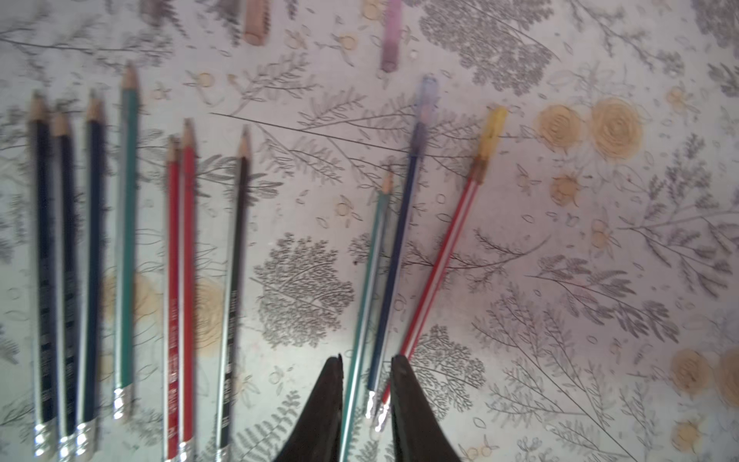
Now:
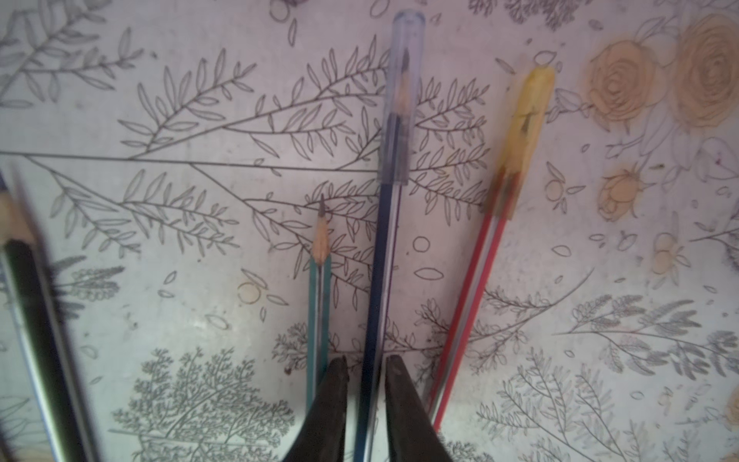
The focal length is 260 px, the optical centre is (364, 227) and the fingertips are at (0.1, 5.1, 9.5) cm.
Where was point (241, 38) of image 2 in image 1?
[361, 84]
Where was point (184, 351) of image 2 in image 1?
[301, 237]
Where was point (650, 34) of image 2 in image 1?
[574, 103]
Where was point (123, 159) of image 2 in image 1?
[296, 130]
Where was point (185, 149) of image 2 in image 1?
[326, 129]
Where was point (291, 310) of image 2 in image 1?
[363, 224]
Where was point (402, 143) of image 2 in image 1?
[424, 137]
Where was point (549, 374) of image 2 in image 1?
[523, 305]
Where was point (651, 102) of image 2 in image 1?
[579, 139]
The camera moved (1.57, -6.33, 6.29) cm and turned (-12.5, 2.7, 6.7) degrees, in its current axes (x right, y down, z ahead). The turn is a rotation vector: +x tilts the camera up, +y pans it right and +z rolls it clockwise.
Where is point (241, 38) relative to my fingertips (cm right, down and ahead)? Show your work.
Match in image 1: (361, 84)
Lens distortion: small
Without the rotation = (361, 84) rotated by (12.5, -2.7, -6.7) degrees = (324, 0)
Parallax in x = 324 − 241 = 83 px
Pixels from centre = 324 − 364 = -40 px
Depth = (focal length × move right − pixels from centre × move ahead) / parallax = (260 × 1.57 − (-40) × 6.29) / 83 = (408.2 − (-251.6)) / 83 = 659.8 / 83 = 7.9 cm
Right of the camera ≈ -3.8 cm
Down from the camera ≈ -5.4 cm
From the fingertips = (right, down, depth) − fingertips = (-3.8, -5.4, 7.9) − (0.1, 5.1, 9.5) = (-3.9, -10.5, -1.6) cm
If I closed now, would that point be between the fingertips? no
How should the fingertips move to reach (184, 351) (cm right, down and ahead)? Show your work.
Match in image 1: (301, 237)
Lens distortion: small
Without the rotation = (301, 237) rotated by (12.5, -2.7, -6.7) degrees = (285, 188)
Parallax in y = 188 − 351 = -163 px
Pixels from centre = 188 − 227 = -39 px
Depth = (focal length × move down − pixels from centre × move ahead) / parallax = (260 × (-6.33) − (-39) × 6.29) / (-163) = (-1645.8 − (-245.31)) / (-163) = -1400.49 / (-163) = 8.6 cm
Right of the camera ≈ -6.0 cm
Down from the camera ≈ 3.8 cm
From the fingertips = (right, down, depth) − fingertips = (-6.0, 3.8, 8.6) − (0.1, 5.1, 9.5) = (-6.1, -1.3, -0.9) cm
If I closed now, would that point be between the fingertips? no
